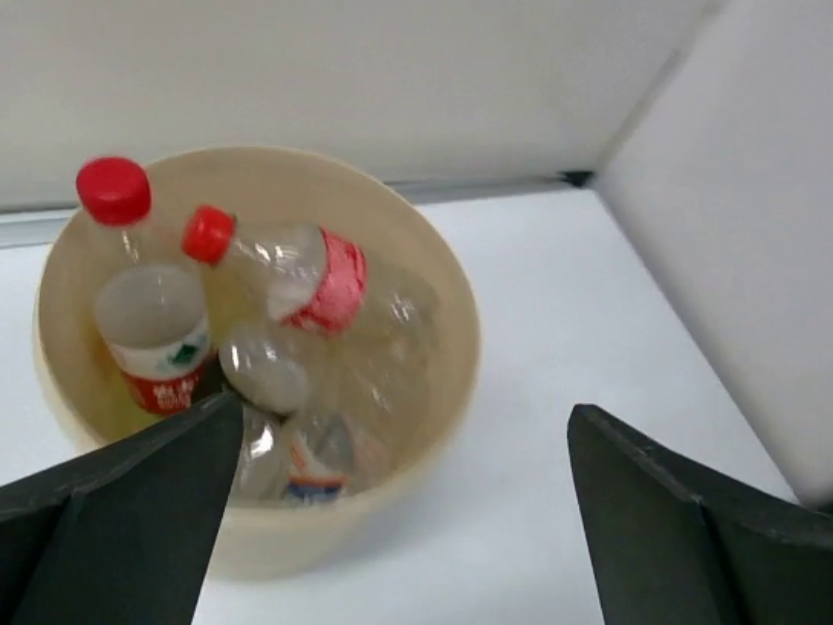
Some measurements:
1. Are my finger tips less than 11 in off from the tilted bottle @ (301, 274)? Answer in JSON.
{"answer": true}
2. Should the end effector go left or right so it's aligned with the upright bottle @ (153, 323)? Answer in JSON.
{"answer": "left"}
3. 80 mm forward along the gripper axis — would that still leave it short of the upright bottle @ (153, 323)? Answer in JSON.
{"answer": true}
